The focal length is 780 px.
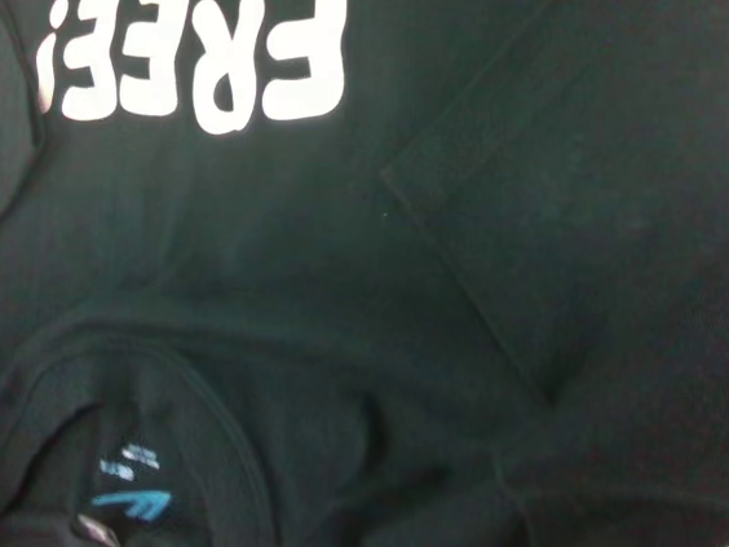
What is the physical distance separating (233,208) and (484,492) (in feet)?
0.418

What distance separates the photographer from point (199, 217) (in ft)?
0.923

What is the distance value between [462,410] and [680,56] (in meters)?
0.106

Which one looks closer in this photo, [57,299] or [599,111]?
[599,111]

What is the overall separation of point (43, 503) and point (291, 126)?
0.626 ft

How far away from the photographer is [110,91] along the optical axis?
1.035 feet

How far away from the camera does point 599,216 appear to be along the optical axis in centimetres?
19.8

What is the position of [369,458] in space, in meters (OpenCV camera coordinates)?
(0.001, 0.055, 0.235)

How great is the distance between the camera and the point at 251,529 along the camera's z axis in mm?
259

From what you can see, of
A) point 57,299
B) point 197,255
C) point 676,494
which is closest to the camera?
point 676,494

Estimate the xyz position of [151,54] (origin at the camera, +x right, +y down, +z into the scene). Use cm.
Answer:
(-8.2, -8.4, 30.1)

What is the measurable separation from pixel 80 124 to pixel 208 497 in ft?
0.534

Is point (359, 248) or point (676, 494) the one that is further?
point (359, 248)

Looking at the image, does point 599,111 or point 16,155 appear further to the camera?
point 16,155

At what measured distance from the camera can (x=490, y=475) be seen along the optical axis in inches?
8.35

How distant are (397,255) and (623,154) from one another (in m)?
0.070

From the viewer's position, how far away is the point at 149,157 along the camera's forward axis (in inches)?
11.80

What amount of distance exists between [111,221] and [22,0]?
0.125 metres

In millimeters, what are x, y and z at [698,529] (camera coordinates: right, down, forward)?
(77, 59, 183)

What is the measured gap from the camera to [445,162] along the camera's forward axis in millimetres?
224

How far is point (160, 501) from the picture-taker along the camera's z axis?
0.283m

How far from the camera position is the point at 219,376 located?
272 millimetres

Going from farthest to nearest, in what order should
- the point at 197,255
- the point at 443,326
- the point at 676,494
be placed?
the point at 197,255 → the point at 443,326 → the point at 676,494
